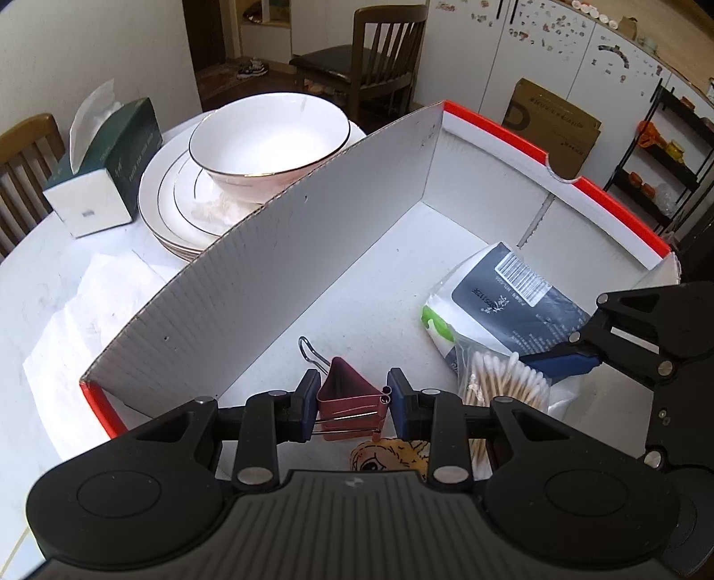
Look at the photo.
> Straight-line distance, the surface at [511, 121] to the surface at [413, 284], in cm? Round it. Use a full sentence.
The estimated distance from the surface at [413, 284] to the surface at [511, 121] is 148 centimetres.
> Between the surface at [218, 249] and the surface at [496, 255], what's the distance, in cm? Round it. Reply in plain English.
Straight-line distance, the surface at [218, 249] to the surface at [496, 255]: 15 centimetres.
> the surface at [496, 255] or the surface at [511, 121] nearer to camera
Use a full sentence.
For the surface at [496, 255] versus the surface at [511, 121], closer to the camera is the surface at [496, 255].
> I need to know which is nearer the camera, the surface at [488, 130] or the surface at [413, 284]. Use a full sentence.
Depth-wise, of the surface at [488, 130] and the surface at [413, 284], the nearer is the surface at [488, 130].
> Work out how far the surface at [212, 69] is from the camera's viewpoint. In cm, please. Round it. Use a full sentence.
The distance from the camera to the surface at [212, 69] comes out to 212 centimetres.
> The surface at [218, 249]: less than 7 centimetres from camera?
No
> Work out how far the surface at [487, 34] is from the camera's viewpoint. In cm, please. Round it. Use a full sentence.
The range from the camera to the surface at [487, 34] is 114 centimetres.
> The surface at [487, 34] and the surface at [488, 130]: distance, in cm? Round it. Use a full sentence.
As the crow flies, the surface at [487, 34] to the surface at [488, 130] is 159 centimetres.
